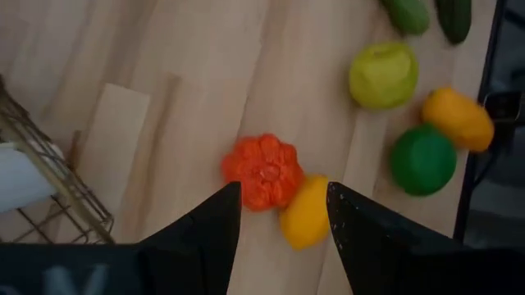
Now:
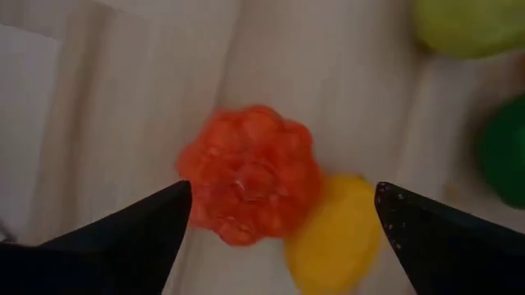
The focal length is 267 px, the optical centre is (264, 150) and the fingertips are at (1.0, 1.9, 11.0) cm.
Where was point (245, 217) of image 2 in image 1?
[264, 191]
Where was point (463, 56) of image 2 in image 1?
[377, 107]
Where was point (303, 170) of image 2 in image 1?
[292, 168]
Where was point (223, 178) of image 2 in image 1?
[251, 171]
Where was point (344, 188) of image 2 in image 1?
[314, 180]
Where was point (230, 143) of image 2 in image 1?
[255, 153]
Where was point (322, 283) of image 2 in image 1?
[305, 236]
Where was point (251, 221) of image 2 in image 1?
[267, 194]
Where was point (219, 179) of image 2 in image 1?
[249, 172]
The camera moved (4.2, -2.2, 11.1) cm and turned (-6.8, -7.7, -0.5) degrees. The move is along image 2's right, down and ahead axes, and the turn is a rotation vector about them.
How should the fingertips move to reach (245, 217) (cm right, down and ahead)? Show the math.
In image 1: (264, 191)
Lens distortion: small
Corrected for the turn = (264, 191) rotated by (6.8, 7.7, 0.5) degrees = (300, 159)
Parallax in y = 159 - 217 = -58 px
Pixels from centre = 159 - 150 = 9 px
Depth = (focal length · move down - pixels from centre · move ahead) / parallax = (267 · (-2.2) - 9 · 11.1) / (-58) = (-587.4 - 99.9) / (-58) = -687.3 / (-58) = 11.8 cm
Right of the camera = (x - centre x) · depth / focal length = (245 - 264) · 11.8 / 267 = -0.8 cm
Down from the camera = (y - centre y) · depth / focal length = (217 - 150) · 11.8 / 267 = 3.0 cm
From the fingertips = (right, down, depth) - fingertips = (-0.8, 3.0, 11.8) - (1.0, 1.9, 11.0) = (-1.8, 1.1, 0.8) cm
If I closed now, would that point be between the fingertips? maybe
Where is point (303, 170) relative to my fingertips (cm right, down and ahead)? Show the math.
In image 1: (292, 168)
Lens distortion: small
Corrected for the turn = (292, 168) rotated by (6.8, 7.7, 0.5) degrees = (329, 137)
Parallax in y = 137 - 170 = -33 px
Pixels from centre = 137 - 150 = -13 px
Depth = (focal length · move down - pixels from centre · move ahead) / parallax = (267 · (-2.2) - (-13) · 11.1) / (-33) = (-587.4 - (-144.3)) / (-33) = -443.1 / (-33) = 13.4 cm
Right of the camera = (x - centre x) · depth / focal length = (303 - 264) · 13.4 / 267 = 2.0 cm
Down from the camera = (y - centre y) · depth / focal length = (170 - 150) · 13.4 / 267 = 1.0 cm
From the fingertips = (right, down, depth) - fingertips = (2.0, 1.0, 13.4) - (1.0, 1.9, 11.0) = (1.0, -0.9, 2.4) cm
If I closed now, would that point be between the fingertips? no
